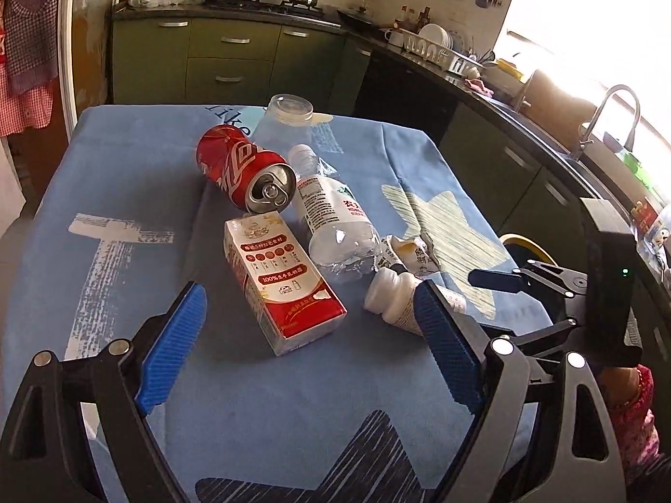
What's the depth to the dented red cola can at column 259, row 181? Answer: 25.0 centimeters
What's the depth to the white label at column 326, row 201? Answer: 25.2 centimeters
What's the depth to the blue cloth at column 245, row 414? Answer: 15.9 centimeters
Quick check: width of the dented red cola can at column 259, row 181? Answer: 4.9 centimeters
